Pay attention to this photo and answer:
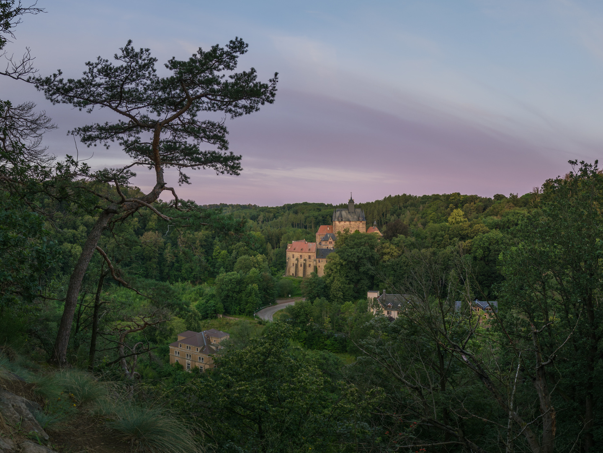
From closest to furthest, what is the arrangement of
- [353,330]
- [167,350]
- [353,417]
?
[353,417]
[167,350]
[353,330]

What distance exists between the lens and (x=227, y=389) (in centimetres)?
801

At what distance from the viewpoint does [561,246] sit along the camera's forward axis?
1317 cm

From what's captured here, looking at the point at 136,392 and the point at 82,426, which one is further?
the point at 136,392

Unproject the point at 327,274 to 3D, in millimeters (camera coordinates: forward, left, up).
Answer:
(56196, -3042, -6075)

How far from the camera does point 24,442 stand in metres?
3.22

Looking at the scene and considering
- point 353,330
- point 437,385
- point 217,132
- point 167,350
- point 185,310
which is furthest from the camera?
point 353,330

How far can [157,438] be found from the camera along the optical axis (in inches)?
159

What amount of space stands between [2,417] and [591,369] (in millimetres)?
13828

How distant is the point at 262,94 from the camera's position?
8763 mm

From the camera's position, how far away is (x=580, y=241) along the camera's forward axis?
12.7m

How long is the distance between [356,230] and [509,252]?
51.6 metres

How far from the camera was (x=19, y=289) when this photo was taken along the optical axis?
18.8 feet

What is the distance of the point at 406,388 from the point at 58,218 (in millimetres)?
9131

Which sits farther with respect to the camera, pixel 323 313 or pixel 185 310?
pixel 323 313

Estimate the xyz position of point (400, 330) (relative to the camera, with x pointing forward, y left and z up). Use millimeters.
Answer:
(13272, -2852, -3054)

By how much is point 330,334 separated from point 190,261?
30.6 meters

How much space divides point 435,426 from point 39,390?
8.50 meters

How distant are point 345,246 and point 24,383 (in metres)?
54.9

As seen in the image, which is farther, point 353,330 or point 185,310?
point 353,330

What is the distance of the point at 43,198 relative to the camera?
8.45 metres

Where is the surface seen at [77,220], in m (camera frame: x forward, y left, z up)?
(13.36, 7.16, 0.19)

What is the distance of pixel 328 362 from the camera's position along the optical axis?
73.6 ft
